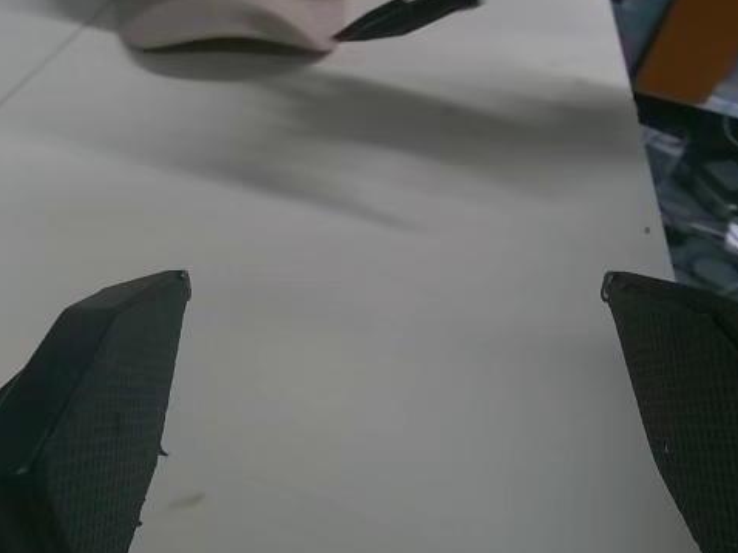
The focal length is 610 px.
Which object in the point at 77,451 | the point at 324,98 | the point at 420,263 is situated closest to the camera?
the point at 77,451

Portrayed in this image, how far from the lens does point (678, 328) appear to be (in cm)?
8.2

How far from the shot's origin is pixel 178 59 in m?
0.394

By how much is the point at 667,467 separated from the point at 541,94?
37.6 centimetres

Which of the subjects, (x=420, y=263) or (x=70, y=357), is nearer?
(x=70, y=357)

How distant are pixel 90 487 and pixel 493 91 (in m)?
0.395

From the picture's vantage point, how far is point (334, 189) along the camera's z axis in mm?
327

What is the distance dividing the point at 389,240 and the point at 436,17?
12.2cm

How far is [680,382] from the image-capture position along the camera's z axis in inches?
3.18

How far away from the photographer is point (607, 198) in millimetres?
355

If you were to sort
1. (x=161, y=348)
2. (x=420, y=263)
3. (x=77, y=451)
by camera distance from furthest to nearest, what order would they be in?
1. (x=420, y=263)
2. (x=161, y=348)
3. (x=77, y=451)

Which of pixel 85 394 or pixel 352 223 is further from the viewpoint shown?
pixel 352 223

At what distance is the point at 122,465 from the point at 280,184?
0.263 metres

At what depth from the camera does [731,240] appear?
1.271m

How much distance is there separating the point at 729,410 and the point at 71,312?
0.258 feet

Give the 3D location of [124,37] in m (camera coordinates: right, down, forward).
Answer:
(-0.164, -0.161, 0.392)

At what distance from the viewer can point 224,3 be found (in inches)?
15.00

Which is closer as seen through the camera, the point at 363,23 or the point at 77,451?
the point at 77,451

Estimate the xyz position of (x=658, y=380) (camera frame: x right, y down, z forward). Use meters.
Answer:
(0.040, 0.014, 0.086)

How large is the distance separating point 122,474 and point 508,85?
0.402 m

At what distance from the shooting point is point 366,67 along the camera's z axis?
412 mm

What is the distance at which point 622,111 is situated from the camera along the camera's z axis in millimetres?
419

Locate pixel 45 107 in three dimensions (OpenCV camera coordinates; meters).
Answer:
(-0.192, -0.100, 0.345)
